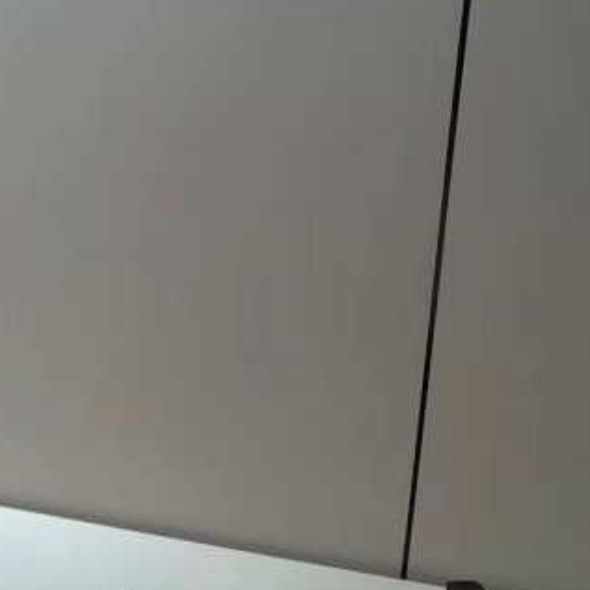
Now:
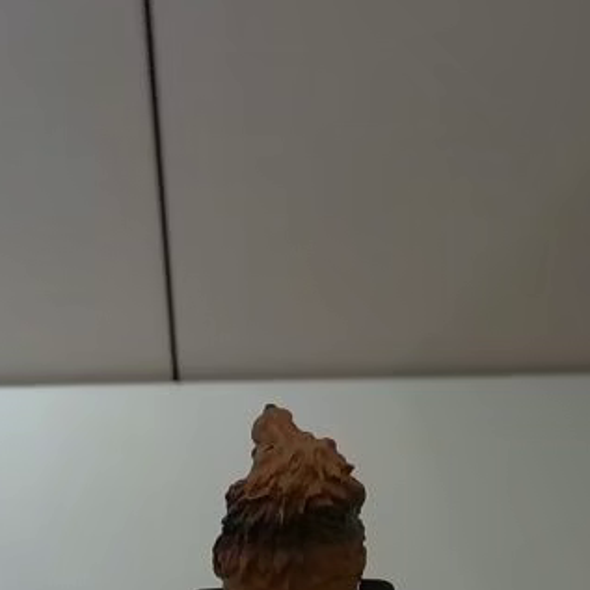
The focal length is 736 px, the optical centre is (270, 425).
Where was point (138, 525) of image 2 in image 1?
out of view
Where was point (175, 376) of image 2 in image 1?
[404, 574]
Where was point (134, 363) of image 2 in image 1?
[369, 556]
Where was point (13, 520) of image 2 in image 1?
out of view
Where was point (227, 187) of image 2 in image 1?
[479, 421]
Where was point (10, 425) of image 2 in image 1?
[257, 587]
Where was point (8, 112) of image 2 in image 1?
[311, 343]
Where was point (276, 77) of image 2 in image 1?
[535, 340]
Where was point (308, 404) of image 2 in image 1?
out of view
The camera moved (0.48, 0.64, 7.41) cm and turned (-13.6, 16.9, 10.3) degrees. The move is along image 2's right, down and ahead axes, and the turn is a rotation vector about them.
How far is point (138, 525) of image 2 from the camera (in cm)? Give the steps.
Same point in image 1: out of view, so can't triangulate
Depth by eye: about 40.5 cm
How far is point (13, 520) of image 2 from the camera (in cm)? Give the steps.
Same point in image 1: out of view, so can't triangulate
Depth by eye: about 40.7 cm
